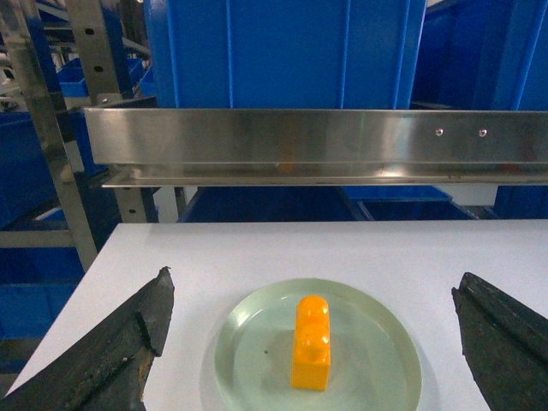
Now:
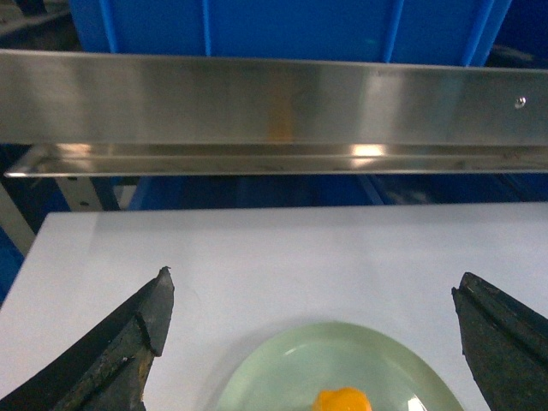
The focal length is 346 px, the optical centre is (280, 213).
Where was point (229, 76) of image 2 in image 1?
[248, 116]
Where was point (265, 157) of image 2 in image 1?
[273, 173]
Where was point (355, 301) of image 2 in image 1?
[341, 276]
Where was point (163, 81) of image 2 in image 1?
[207, 120]
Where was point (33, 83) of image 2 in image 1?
[131, 124]
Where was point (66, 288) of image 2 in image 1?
[131, 263]
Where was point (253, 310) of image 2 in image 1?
[262, 278]
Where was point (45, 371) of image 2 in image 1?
on the gripper
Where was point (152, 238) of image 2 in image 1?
[192, 236]
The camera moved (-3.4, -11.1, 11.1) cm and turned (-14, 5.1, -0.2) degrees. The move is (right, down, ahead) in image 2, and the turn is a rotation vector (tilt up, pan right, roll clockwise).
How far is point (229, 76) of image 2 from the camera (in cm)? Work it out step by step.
Same point in image 1: (248, 116)
Lens distortion: small
With the camera's turn undone = (248, 116) rotated by (14, -5.1, 0.2) degrees = (212, 14)
Disparity in y = 14 - 76 = -62 px
Pixels from centre = 14 - 213 = -199 px
Depth = (focal length × move down - pixels from centre × move ahead) / disparity = (346 × (-11.1) - (-199) × 11.1) / (-62) = (-3840.6 - (-2208.9)) / (-62) = -1631.7 / (-62) = 26.3 cm
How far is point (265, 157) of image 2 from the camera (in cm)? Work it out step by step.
Same point in image 1: (273, 173)
Lens distortion: small
With the camera's turn undone = (273, 173) rotated by (14, -5.1, 0.2) degrees = (241, 82)
Disparity in y = 82 - 157 = -75 px
Pixels from centre = 82 - 213 = -131 px
Depth = (focal length × move down - pixels from centre × move ahead) / disparity = (346 × (-11.1) - (-131) × 11.1) / (-75) = (-3840.6 - (-1454.1)) / (-75) = -2386.5 / (-75) = 31.8 cm
